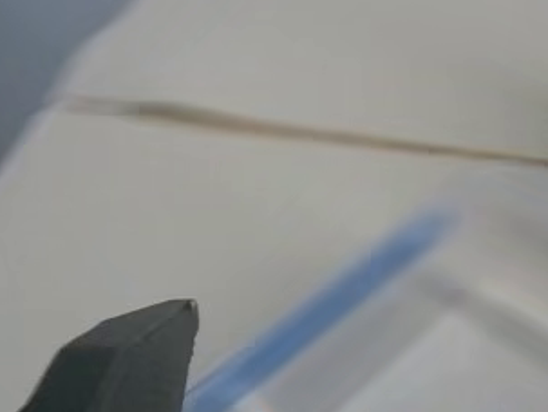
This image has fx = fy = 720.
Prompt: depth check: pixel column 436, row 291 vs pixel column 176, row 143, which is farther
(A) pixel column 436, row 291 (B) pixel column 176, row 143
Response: (B)

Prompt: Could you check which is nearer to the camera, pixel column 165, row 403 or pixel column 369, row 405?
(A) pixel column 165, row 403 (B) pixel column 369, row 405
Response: (A)

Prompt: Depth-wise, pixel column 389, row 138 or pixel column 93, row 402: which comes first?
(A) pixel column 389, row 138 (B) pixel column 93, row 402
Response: (B)

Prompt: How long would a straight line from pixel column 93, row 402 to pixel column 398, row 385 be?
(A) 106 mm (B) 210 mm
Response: (B)

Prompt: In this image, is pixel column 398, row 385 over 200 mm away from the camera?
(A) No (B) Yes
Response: (B)

